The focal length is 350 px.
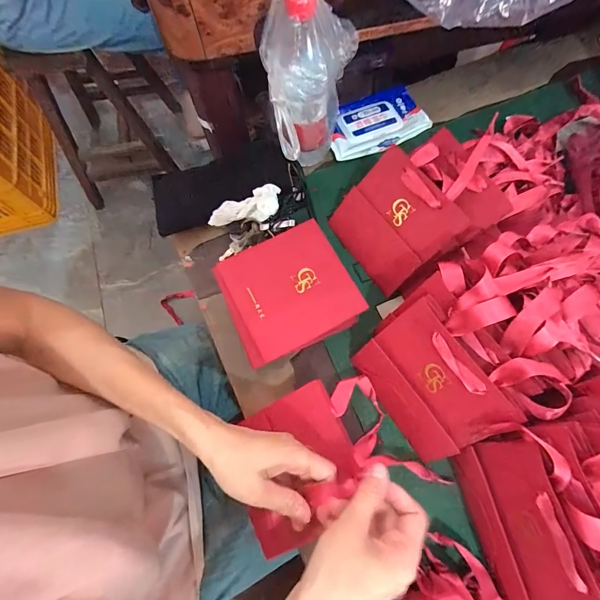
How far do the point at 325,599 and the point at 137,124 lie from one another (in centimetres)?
100.9

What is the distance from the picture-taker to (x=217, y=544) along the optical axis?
434 millimetres

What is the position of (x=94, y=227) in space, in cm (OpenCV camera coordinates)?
(-60.7, -21.8, 105.7)

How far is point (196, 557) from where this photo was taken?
0.422m

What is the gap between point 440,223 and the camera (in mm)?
399

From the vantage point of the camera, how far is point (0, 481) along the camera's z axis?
24.3 centimetres

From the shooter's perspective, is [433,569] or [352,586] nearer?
[352,586]

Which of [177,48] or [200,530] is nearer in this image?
[177,48]

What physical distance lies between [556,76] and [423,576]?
771 millimetres

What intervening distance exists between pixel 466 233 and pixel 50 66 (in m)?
0.869

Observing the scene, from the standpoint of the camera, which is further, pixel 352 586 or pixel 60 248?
pixel 60 248

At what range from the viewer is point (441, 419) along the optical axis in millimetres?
354

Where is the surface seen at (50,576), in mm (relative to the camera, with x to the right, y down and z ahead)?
(-164, 182, 243)

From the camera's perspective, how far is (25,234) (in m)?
1.033

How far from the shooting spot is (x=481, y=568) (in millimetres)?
341

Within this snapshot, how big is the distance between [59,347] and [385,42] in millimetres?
521

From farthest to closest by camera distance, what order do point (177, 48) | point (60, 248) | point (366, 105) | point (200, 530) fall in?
point (60, 248) > point (366, 105) > point (200, 530) > point (177, 48)

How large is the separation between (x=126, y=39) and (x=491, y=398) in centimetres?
88.6

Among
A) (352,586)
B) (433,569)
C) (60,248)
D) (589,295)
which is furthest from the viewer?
(60,248)

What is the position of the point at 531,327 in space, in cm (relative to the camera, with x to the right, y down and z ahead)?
(20.0, 2.3, 28.8)

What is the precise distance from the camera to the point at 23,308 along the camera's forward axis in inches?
12.95

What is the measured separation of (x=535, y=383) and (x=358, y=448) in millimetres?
187

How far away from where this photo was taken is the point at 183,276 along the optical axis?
1010 mm
